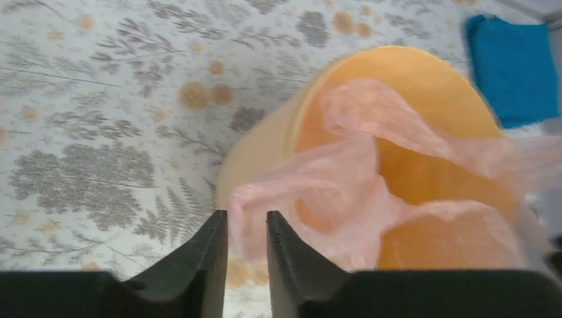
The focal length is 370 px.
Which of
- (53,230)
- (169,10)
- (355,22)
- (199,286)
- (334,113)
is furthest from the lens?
(355,22)

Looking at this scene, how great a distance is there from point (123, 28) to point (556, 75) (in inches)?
33.25

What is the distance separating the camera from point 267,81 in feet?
1.77

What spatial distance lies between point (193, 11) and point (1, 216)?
0.35 meters

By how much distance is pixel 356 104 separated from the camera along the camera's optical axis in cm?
30.2

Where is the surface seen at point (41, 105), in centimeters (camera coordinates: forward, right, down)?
(40.8, -27.6, -6.2)

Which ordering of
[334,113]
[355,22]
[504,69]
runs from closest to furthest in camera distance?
[334,113] < [355,22] < [504,69]

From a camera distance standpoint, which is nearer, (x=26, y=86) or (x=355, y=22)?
(x=26, y=86)

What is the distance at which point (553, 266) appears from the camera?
29.5 centimetres

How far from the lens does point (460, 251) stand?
0.34m

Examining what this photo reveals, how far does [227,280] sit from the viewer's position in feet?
1.55

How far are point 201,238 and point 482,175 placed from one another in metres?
0.34

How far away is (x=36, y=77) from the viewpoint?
16.11 inches

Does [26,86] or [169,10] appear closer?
[26,86]

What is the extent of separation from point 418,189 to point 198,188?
10.41 inches

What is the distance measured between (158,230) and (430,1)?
2.085 ft

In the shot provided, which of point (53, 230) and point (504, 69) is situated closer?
point (53, 230)

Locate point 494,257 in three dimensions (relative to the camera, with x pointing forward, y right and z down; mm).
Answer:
(329, 183, 85)

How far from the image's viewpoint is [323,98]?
298mm

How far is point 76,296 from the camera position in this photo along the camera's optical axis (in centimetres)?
3.1

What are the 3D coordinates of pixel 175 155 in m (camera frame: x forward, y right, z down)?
(0.467, -0.136, -0.005)

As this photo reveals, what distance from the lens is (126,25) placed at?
0.46 metres

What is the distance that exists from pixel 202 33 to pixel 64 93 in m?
0.20
